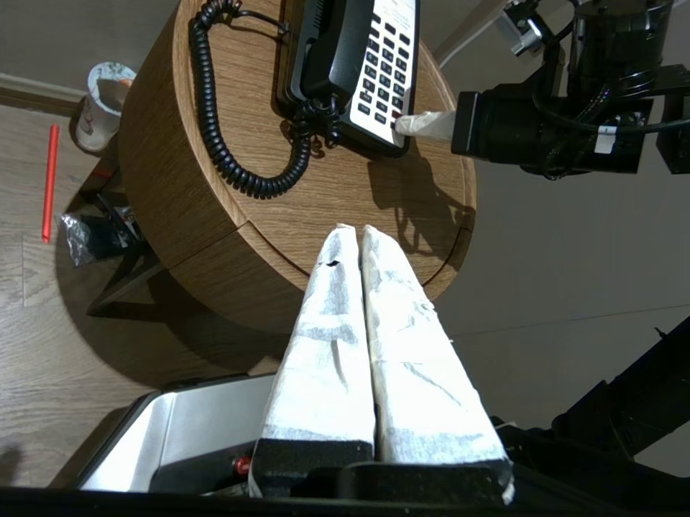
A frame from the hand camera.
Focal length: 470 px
Checking the spot at pixel (326, 56) against the spot at pixel (11, 472), the farther from the camera turns out to be the spot at pixel (11, 472).
Relative to the camera, the spot at pixel (548, 146) sits at a depth of 38.2cm.
In this image, the depth of the spot at pixel (429, 212) is roughly 55.7cm.
Comparing the spot at pixel (514, 202) with the spot at pixel (244, 108), the nearer to the camera is the spot at pixel (244, 108).
The estimated depth of the spot at pixel (144, 108) from the camera is 41.4cm.
The spot at pixel (144, 108) and the spot at pixel (11, 472) are 67.7cm apart.
